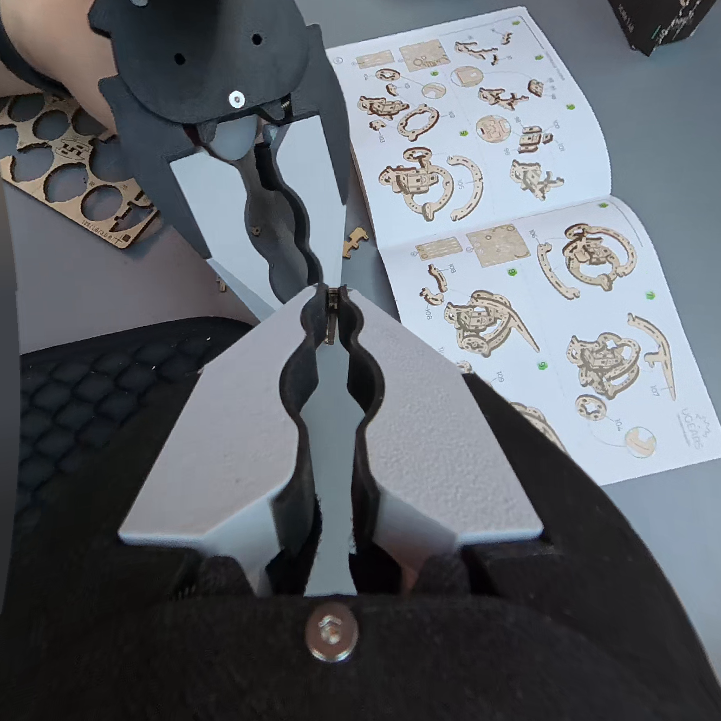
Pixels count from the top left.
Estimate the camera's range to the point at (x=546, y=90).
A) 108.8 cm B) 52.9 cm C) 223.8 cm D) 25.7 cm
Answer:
D) 25.7 cm
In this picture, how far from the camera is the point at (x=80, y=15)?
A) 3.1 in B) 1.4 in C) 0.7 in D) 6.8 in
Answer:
D) 6.8 in
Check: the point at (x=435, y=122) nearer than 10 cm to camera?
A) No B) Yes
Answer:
A) No
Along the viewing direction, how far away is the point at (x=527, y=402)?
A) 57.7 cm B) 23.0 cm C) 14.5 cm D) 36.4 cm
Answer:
B) 23.0 cm
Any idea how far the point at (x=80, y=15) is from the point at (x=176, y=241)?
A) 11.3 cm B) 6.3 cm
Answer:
A) 11.3 cm
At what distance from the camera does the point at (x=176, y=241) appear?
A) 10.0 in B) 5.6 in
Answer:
A) 10.0 in
